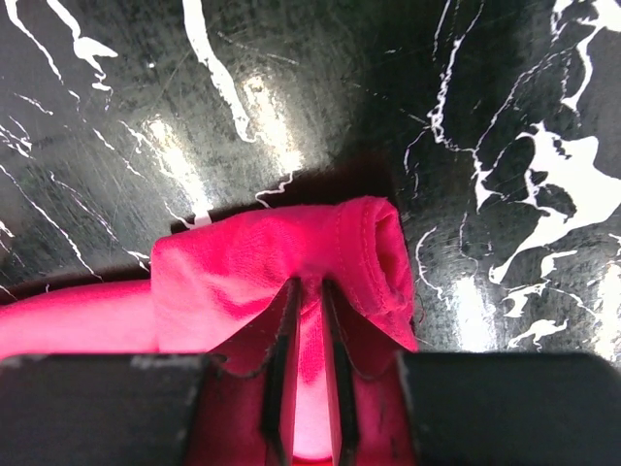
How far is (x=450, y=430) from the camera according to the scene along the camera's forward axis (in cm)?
3.0

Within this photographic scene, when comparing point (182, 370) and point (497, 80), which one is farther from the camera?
point (497, 80)

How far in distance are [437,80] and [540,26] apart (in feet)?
0.083

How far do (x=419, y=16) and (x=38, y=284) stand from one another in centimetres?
21.2

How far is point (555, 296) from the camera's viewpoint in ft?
0.444

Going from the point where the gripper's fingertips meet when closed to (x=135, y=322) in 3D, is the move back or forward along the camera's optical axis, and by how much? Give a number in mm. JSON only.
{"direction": "forward", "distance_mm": 27}

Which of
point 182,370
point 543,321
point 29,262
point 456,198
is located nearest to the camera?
point 182,370

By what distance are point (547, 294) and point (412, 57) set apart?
0.097 meters

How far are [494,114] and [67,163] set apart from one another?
0.483ft

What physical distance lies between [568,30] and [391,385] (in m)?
0.095

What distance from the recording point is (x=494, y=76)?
9.7cm

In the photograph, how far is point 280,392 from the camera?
7.5 centimetres

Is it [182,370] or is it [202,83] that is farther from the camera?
[202,83]

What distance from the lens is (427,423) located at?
0.031m

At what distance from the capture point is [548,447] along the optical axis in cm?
2.9

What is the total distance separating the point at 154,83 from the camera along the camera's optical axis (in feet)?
0.380

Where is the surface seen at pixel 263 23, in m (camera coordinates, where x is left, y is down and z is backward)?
(0.014, -0.057, -0.100)

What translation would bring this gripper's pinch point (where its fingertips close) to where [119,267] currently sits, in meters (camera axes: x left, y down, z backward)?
(0.087, -0.006, -0.023)

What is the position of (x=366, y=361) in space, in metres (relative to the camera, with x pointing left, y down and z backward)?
(-0.010, 0.024, -0.073)

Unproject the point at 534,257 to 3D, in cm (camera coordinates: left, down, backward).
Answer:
(-7.4, 0.7, -12.7)

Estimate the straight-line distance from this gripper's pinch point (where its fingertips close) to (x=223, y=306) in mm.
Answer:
35

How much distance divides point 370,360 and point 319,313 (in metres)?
0.066

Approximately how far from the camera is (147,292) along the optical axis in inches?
6.55

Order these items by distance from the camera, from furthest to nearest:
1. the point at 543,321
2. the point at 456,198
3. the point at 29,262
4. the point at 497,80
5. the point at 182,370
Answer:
the point at 29,262
the point at 543,321
the point at 456,198
the point at 497,80
the point at 182,370

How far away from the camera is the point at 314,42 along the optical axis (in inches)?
3.95

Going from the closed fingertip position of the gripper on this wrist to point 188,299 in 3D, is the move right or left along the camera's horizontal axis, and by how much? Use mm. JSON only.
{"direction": "left", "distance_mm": 49}

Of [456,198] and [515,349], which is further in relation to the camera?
[515,349]
